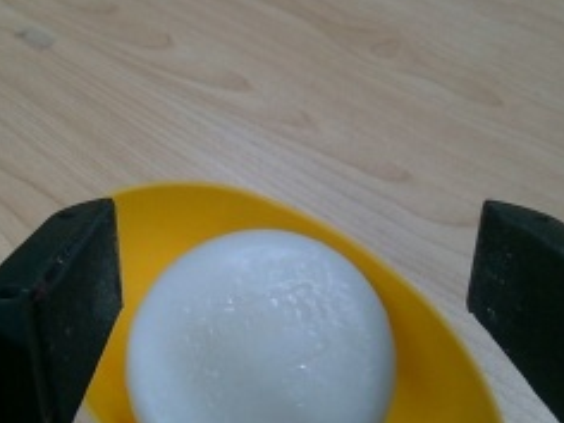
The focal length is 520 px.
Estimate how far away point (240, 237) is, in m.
0.134
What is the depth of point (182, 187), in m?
0.149
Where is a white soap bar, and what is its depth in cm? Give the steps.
Location: (261, 347)
Edge pixels: (127, 364), (393, 364)
Apparent span = 393 - 127 = 266 px
True span ≈ 6.1 cm
Depth = focal length * true span / apparent span = 520 * 6.1 / 266 = 11.9 cm
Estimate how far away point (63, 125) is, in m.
0.236
